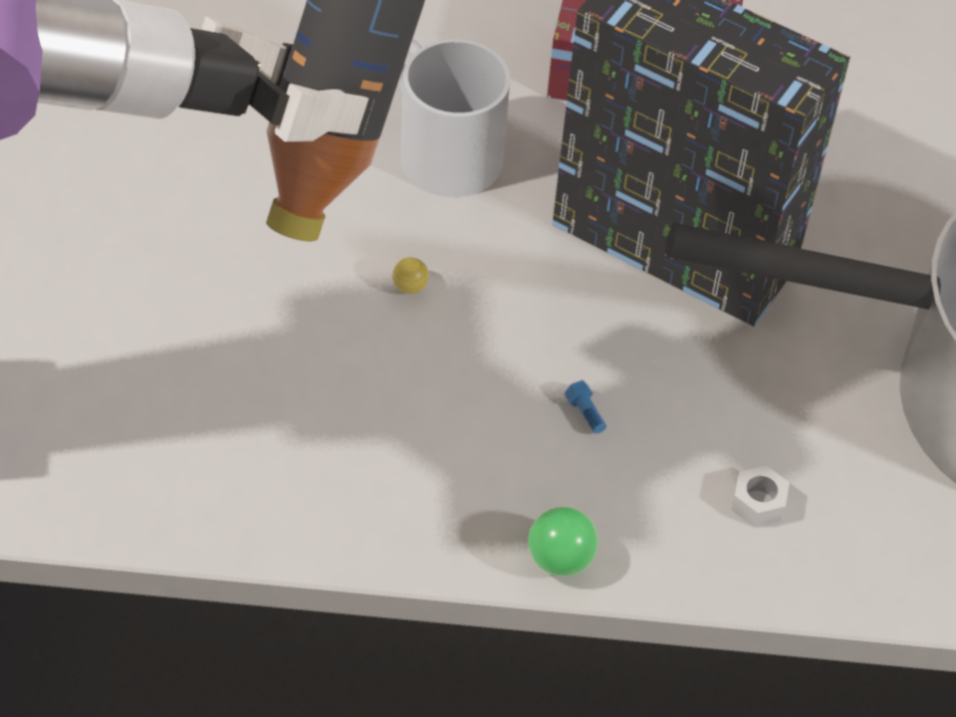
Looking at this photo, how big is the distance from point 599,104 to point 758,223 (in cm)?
12.7

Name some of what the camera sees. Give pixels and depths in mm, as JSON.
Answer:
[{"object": "box", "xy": [693, 136], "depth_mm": 1424}, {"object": "bottle", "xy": [336, 62], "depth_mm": 1169}]

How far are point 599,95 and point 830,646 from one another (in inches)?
14.82

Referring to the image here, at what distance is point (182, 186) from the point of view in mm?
1572

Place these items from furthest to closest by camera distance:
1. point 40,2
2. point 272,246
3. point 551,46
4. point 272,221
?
point 551,46 > point 272,246 > point 272,221 > point 40,2

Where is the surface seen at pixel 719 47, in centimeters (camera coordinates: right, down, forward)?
(14.8, -19.1, 138.9)

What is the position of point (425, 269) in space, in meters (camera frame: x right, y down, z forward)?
(-0.035, -0.060, 1.512)

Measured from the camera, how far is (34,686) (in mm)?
2192

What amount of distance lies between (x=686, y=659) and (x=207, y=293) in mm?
896

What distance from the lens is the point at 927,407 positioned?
1.442 meters

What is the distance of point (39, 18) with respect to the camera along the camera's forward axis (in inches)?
42.14

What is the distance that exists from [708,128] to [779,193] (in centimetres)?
6.0

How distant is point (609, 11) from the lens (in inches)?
55.22

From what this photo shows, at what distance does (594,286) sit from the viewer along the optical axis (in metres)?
1.537

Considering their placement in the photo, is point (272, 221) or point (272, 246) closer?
point (272, 221)

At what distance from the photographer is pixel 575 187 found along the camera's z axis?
152.4cm

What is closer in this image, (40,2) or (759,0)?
(40,2)

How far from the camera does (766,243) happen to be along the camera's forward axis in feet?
4.564
